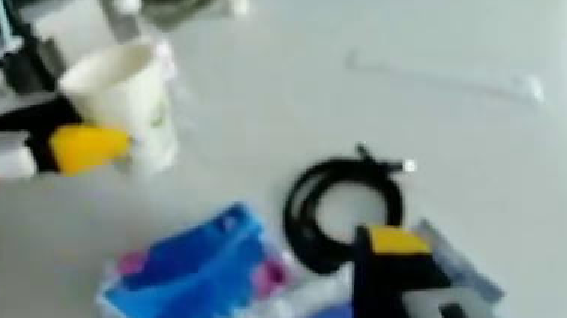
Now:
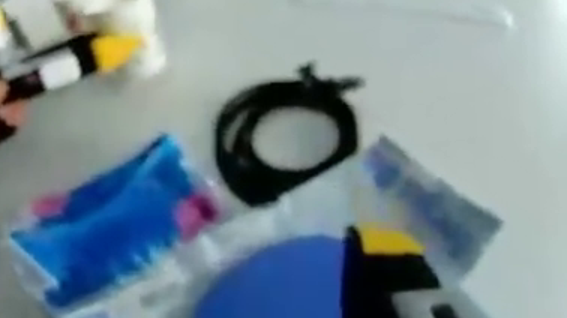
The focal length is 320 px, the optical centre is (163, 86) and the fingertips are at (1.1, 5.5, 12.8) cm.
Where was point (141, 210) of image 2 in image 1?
[222, 275]
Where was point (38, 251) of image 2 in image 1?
[128, 308]
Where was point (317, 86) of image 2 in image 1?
[372, 166]
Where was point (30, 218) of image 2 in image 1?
[116, 277]
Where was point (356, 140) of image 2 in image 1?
[401, 219]
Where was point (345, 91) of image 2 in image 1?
[395, 173]
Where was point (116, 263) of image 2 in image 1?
out of view
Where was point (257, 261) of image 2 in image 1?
out of view
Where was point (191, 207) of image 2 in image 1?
[265, 273]
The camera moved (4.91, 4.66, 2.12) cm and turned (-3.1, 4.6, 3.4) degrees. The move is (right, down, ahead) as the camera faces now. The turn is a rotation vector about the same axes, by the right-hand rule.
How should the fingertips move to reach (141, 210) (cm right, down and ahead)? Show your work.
Match in image 1: (222, 275)
Lens distortion: too large to triangulate
Depth ≈ 18.7 cm
Right of the camera ≈ -1.3 cm
Down from the camera ≈ 7.7 cm
Offset = (right, down, depth) - fingertips = (-1.3, 7.7, 18.7) - (1.1, 5.5, 12.8) = (-2.4, 2.2, 5.9) cm
Between the fingers? no
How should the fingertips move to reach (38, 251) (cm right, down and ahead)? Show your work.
Match in image 1: (128, 308)
Lens distortion: too large to triangulate
Depth ≈ 17.0 cm
Right of the camera ≈ -7.8 cm
Down from the camera ≈ 10.3 cm
Offset = (right, down, depth) - fingertips = (-7.8, 10.3, 17.0) - (1.1, 5.5, 12.8) = (-8.9, 4.8, 4.2) cm
Between the fingers? no
